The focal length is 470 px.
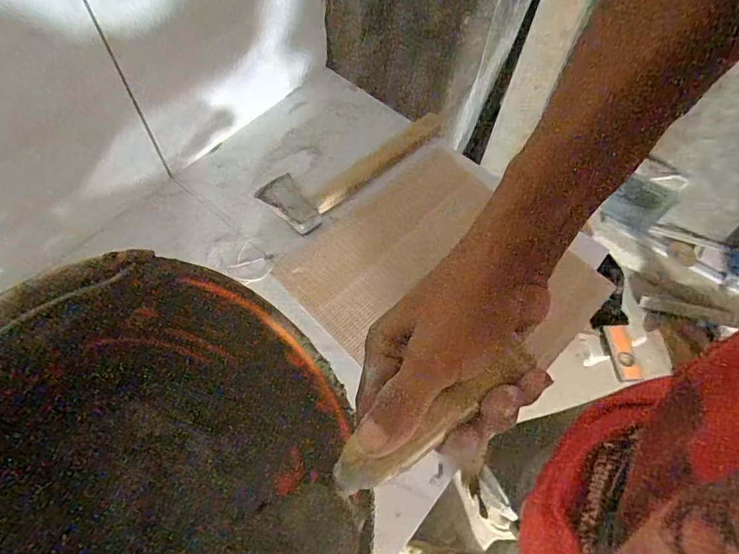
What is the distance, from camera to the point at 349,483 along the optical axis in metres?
0.26

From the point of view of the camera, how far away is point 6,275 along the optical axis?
19.51 inches

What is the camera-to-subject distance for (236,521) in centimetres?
30.2

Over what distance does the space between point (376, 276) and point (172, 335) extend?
0.27 meters

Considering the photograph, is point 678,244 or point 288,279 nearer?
point 288,279

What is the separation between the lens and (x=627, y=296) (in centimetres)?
150.0

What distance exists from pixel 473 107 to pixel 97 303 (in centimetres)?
144.8

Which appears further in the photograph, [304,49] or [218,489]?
[304,49]

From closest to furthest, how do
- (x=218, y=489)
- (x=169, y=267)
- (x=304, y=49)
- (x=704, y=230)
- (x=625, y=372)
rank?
(x=218, y=489)
(x=169, y=267)
(x=304, y=49)
(x=625, y=372)
(x=704, y=230)

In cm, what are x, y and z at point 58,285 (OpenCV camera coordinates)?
(-17.9, 0.5, 27.0)

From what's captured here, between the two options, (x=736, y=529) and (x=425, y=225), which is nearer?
(x=736, y=529)

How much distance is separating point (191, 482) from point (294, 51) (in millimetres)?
568

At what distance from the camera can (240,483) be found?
324 millimetres

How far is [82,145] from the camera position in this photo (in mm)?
498

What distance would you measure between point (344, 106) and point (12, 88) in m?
0.40

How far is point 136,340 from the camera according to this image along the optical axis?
0.32 meters

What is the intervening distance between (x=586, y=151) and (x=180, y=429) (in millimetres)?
307

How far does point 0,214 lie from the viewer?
46.9 centimetres

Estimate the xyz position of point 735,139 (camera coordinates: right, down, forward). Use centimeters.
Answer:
(99.6, -37.3, 127.9)

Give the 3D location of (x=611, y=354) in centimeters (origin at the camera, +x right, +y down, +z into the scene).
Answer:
(67.9, 21.8, 132.1)

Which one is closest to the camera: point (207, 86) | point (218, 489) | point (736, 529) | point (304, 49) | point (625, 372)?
point (736, 529)

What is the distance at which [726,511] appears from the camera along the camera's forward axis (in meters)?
0.20

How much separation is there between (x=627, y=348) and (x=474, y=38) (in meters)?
1.00
